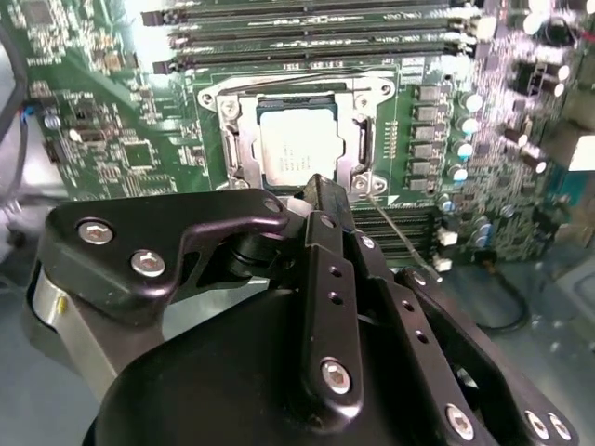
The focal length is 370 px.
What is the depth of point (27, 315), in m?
0.082
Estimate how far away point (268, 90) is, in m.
0.192
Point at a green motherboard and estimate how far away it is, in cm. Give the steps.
Pixel: (420, 104)
Endpoints: (44, 135), (542, 135)
Size in the image = 542 - 44 = 498 px
Actual size ≈ 28.3 cm
Distance from the camera = focal length · actual size / size in the image = 370 · 28.3 / 498 = 21.0 cm
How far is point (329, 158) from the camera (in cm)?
20.7
